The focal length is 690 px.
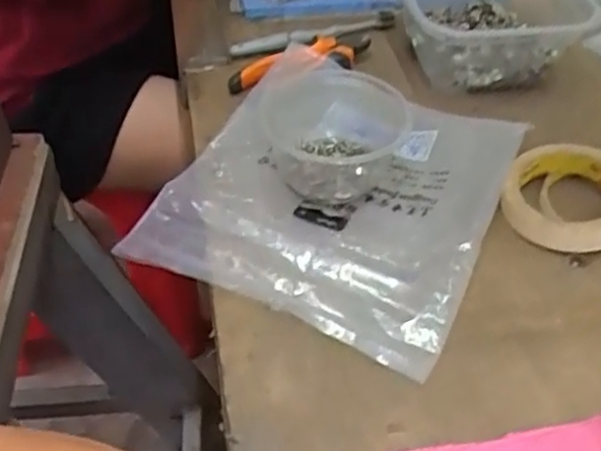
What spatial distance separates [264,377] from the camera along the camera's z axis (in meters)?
0.43

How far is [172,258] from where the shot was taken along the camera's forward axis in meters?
0.49

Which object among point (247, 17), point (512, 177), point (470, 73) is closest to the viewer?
point (512, 177)

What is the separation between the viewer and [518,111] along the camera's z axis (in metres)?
0.64

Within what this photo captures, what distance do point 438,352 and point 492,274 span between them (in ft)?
0.26

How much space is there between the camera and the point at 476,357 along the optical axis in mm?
440

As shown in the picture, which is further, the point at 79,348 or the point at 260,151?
the point at 79,348

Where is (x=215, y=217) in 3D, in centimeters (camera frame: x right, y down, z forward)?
(-6.3, -0.6, 52.1)

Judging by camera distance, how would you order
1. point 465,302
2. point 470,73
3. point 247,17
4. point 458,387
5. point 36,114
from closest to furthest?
1. point 458,387
2. point 465,302
3. point 470,73
4. point 247,17
5. point 36,114

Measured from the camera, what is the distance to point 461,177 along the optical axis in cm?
54.5

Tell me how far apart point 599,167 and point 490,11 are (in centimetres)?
24.8

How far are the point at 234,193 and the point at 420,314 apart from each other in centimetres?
17.7

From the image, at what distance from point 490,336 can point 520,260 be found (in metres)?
0.07

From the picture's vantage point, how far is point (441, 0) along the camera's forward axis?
77.2 cm

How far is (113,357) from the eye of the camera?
89.4 cm

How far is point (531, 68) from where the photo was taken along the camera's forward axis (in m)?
0.64

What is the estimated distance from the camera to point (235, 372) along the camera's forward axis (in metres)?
0.43

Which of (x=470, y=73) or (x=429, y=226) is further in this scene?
(x=470, y=73)

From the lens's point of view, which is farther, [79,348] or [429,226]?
[79,348]

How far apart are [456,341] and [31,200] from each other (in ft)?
1.20

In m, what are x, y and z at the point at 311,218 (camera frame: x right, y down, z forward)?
(0.008, -0.005, 0.523)

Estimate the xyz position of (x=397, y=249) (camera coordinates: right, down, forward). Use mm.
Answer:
(71, 17, 503)

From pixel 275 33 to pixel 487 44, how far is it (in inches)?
8.35
